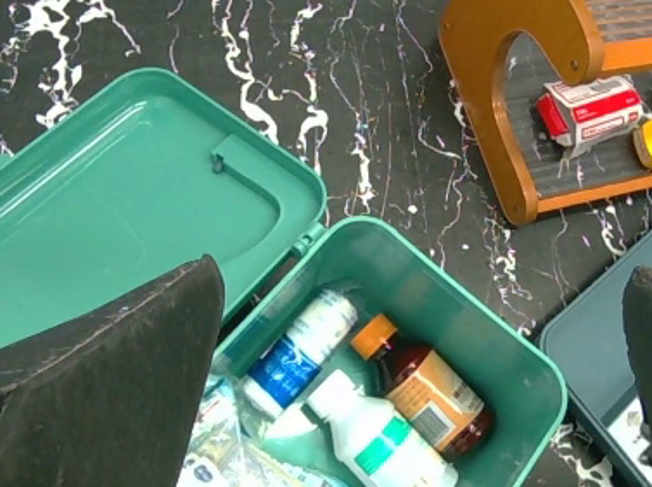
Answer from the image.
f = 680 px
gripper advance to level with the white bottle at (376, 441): 0.062 m.
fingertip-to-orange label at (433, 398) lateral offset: Right: 0.005 m.
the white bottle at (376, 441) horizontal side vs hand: Left.
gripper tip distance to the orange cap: 0.289 m.
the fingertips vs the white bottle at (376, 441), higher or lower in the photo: Higher.
